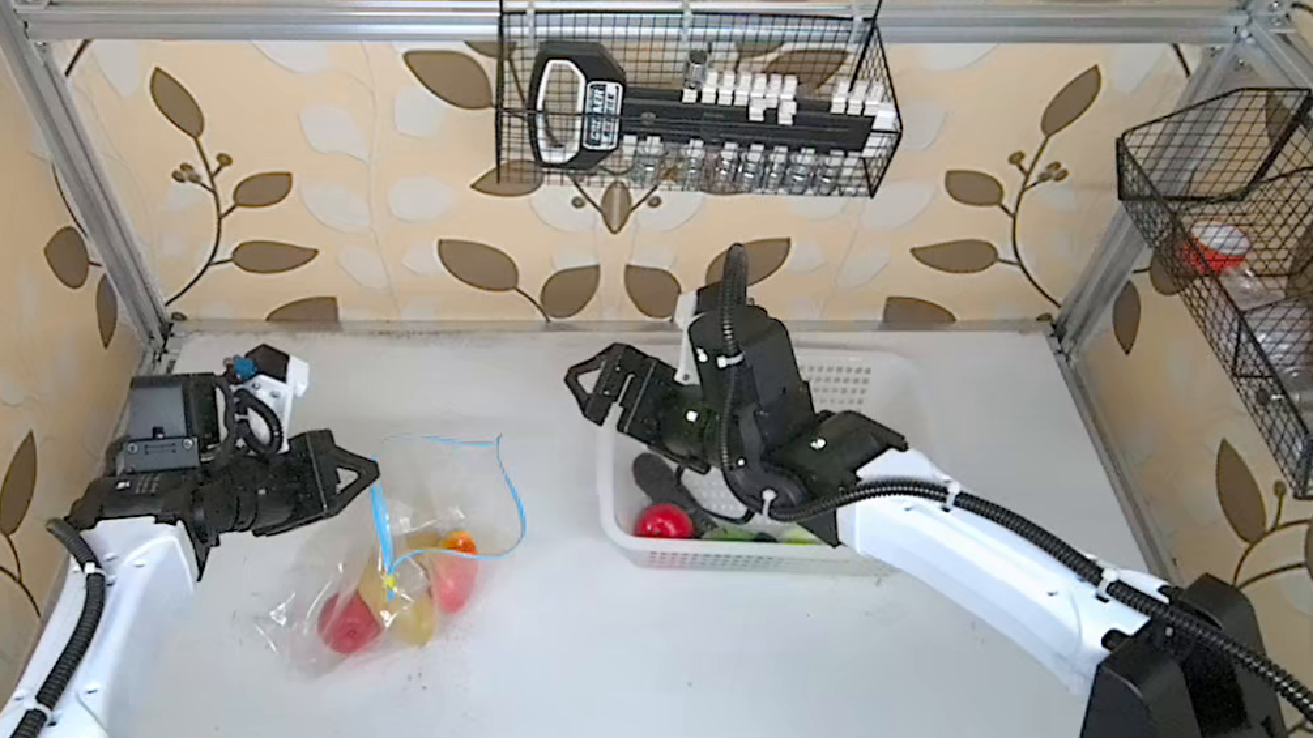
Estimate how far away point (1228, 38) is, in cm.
93.0
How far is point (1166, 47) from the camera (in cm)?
97.3
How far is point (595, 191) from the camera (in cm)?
111.1
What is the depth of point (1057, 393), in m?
1.165
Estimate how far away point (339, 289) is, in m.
1.223
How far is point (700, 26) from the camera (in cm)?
92.3
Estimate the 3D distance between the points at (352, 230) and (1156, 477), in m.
0.988
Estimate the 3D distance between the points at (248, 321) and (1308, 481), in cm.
111.2
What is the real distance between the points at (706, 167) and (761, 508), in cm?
38.4
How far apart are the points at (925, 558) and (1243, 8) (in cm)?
74.0
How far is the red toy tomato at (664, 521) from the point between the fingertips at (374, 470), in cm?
30.2
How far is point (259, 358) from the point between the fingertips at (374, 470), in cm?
14.0
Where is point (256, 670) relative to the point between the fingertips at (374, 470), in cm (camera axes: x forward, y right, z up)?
7.6, -12.6, -19.3
